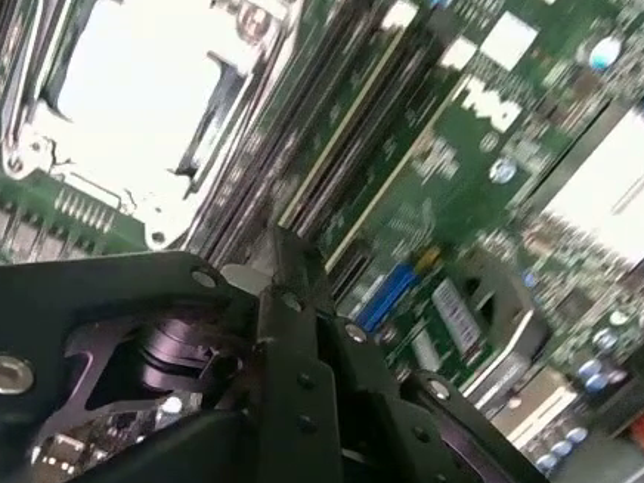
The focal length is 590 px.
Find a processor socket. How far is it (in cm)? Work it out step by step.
Location: (166, 62)
Edge pixels: (56, 23), (248, 122)
Span in pixels = √((248 − 56)² + (122 − 23)²) = 216 px
True span ≈ 6.6 cm
Depth = focal length × true span ÷ span in pixels = 590 × 6.6 ÷ 216 = 18.0 cm
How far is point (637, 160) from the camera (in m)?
0.190
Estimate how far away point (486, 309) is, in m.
0.172
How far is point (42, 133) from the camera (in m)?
0.196
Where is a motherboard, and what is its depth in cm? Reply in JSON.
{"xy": [483, 124], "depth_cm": 19.5}
